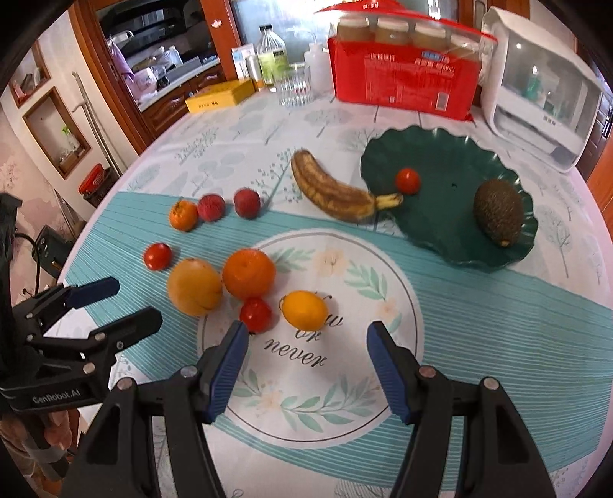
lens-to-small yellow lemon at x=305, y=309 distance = 17.5 cm
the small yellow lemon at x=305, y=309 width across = 3.9 cm
